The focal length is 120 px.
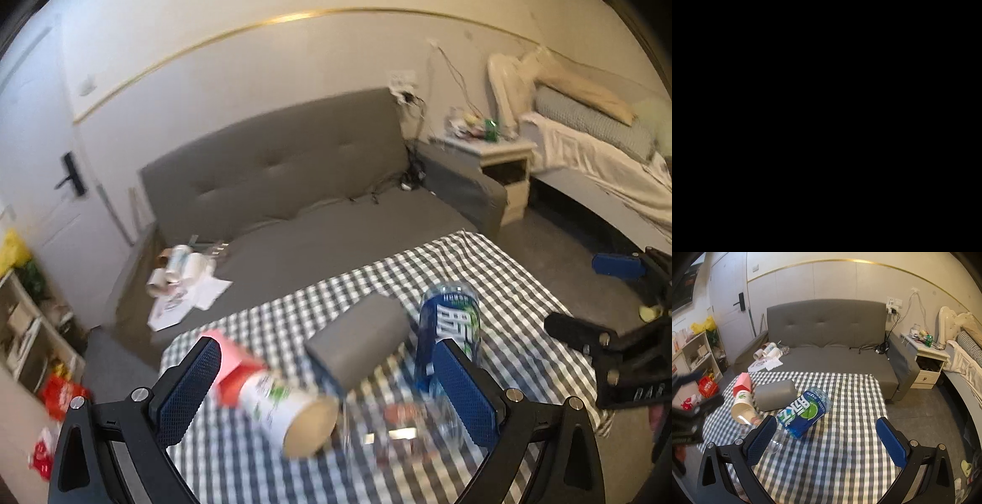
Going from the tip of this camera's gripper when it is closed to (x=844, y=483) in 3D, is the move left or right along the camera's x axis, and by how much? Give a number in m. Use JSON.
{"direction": "right", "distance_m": 0.030}

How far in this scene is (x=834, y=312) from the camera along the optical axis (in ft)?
2.937

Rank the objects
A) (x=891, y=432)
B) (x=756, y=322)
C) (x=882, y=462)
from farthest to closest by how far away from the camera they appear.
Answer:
1. (x=756, y=322)
2. (x=882, y=462)
3. (x=891, y=432)

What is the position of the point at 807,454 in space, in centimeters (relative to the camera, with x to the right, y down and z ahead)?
(-3.8, 14.4, 20.5)

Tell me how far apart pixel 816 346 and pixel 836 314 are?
350 mm

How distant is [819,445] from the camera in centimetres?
22.1

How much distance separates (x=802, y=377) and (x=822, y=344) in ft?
2.406

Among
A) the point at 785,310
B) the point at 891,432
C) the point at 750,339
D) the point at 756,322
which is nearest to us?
the point at 891,432

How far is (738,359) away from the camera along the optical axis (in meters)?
0.757

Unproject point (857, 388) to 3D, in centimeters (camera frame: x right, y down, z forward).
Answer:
(9.0, 1.9, 35.0)

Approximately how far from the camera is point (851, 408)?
0.957 feet

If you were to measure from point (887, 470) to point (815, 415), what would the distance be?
190mm

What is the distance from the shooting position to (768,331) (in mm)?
1047

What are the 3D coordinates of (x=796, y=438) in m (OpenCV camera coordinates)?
(-0.061, 0.111, 0.214)

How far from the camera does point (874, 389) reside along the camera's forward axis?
339mm

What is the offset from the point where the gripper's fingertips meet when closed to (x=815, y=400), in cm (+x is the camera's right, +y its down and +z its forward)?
(-2.3, 0.0, 10.7)

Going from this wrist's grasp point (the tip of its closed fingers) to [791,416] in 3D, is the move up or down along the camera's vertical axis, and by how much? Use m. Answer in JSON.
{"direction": "down", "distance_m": 0.025}

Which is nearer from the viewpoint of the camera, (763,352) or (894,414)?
(894,414)

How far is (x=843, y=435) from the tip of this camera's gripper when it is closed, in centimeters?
13.7

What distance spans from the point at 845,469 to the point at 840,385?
0.232 metres

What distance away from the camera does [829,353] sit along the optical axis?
3.088ft

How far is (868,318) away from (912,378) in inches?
24.16

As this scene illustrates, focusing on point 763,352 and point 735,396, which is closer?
point 735,396

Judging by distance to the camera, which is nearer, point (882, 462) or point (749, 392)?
point (882, 462)

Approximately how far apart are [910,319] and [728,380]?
236.0 centimetres

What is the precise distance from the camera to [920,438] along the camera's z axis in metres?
0.610

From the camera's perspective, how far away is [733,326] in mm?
1132
